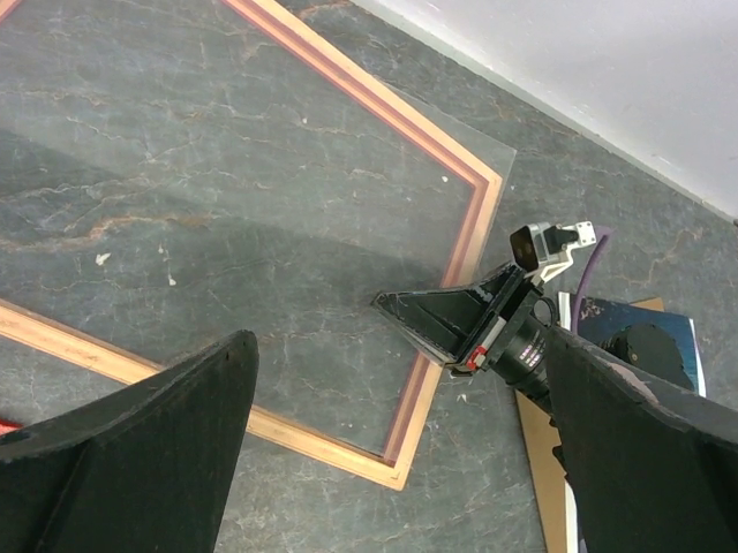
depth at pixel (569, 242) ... 41.7cm.
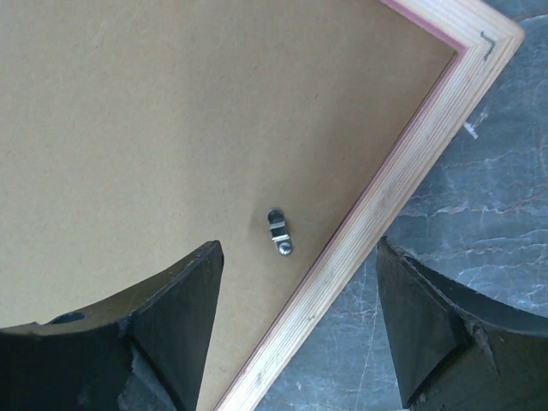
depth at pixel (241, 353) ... 20.0cm.
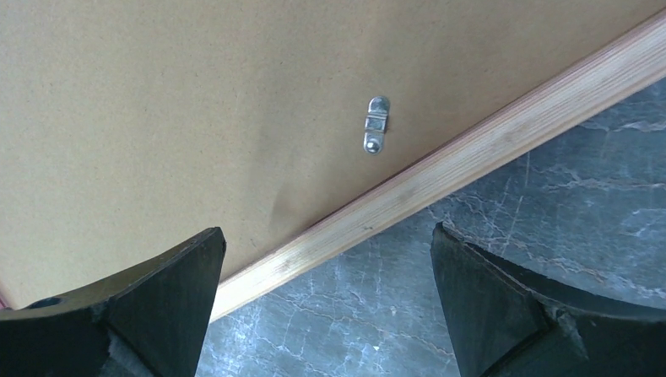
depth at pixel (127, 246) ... 21.9cm.
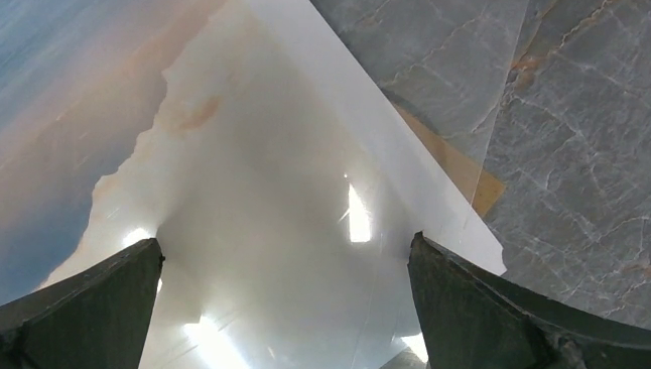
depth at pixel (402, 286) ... 15.9cm.
